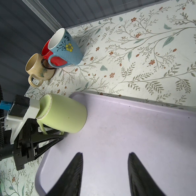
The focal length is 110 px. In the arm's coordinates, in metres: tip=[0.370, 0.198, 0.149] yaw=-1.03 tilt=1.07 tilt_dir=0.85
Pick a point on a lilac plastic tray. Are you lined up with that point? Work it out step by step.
Lilac plastic tray: pixel (157, 135)
Going straight down, the gripper lands at: (141, 160)
Offset right in the image ≈ 0.036 m
Offset up in the image ≈ 0.036 m
Image right, in the arm's axes = (cos(yaw), sin(yaw)) = (cos(-1.03), sin(-1.03)) = (0.515, -0.857)
Image up, in the arm's axes = (-sin(yaw), cos(yaw)) = (0.857, 0.515)
Move = offset right × image right + offset up × image up = 0.036 × (0.515, -0.857) + 0.036 × (0.857, 0.515) = (0.049, -0.012) m
Goal = tip + move = (0.370, 0.198) + (0.049, -0.012) = (0.419, 0.186) m
Length of the move = √(0.049² + (-0.012)²) = 0.050 m
Lined up (within 0.02 m)? 0.050 ≥ 0.02, so no
